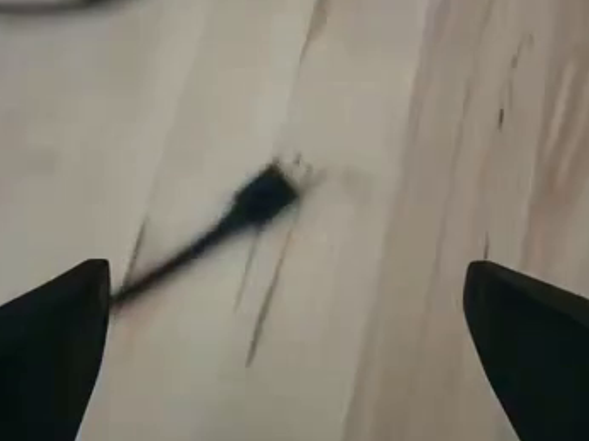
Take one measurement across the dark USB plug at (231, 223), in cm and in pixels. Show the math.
Physical span ~ 7.0 cm
Endpoints: (148, 292), (288, 178)
Apparent span = sqrt((288 - 148)**2 + (292 - 178)**2) = 181 px
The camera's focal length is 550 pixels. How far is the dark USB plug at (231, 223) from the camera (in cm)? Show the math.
Distance from the camera = focal length * physical span / apparent span = 550 * 7.0 / 181 = 21.3 cm
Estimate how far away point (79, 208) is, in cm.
22.9
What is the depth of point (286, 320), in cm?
20.1
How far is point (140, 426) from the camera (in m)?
0.20
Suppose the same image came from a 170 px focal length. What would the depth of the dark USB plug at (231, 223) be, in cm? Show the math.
Distance from the camera = focal length * physical span / apparent span = 170 * 7.0 / 181 = 6.6 cm
